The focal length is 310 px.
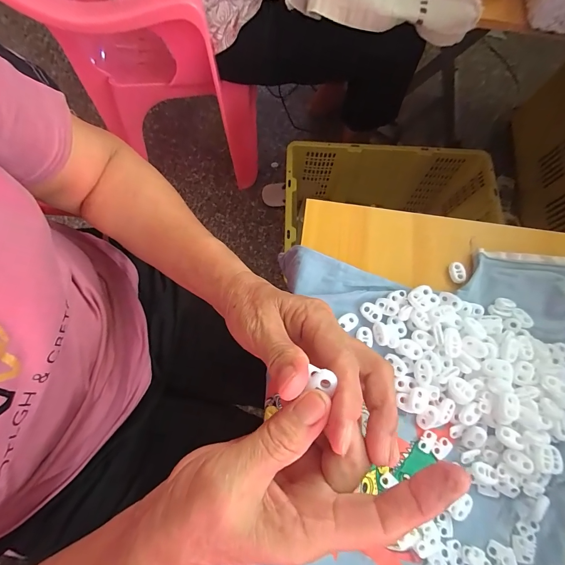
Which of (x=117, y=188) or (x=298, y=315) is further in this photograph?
(x=117, y=188)

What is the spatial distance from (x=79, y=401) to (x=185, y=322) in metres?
0.146

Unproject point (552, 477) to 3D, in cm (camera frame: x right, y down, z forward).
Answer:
(22.8, 16.5, 26.5)

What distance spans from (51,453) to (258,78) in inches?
27.60

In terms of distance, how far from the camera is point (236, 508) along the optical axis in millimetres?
144

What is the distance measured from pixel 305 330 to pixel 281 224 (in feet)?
2.469

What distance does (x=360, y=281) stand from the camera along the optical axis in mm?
319

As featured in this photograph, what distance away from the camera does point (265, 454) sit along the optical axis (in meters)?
0.153

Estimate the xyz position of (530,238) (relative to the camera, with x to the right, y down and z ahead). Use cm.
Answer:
(27.0, -4.8, 34.1)

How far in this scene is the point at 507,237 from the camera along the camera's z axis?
0.341m

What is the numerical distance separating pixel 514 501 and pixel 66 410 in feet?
1.314

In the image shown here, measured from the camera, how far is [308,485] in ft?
0.551

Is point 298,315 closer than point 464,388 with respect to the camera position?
Yes

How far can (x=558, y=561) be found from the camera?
0.249 m

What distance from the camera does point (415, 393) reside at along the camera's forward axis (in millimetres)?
284

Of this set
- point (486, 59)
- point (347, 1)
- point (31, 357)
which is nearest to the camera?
point (31, 357)

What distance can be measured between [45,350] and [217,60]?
1.971 ft

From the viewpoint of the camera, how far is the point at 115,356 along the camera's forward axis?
13.36 inches

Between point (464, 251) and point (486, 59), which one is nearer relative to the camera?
point (464, 251)

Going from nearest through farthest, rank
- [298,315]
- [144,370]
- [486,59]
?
[298,315]
[144,370]
[486,59]

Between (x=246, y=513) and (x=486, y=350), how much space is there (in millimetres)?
247

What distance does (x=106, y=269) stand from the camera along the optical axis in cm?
37.2

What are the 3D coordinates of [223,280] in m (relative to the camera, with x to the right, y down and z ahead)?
(-0.048, -0.002, 0.252)
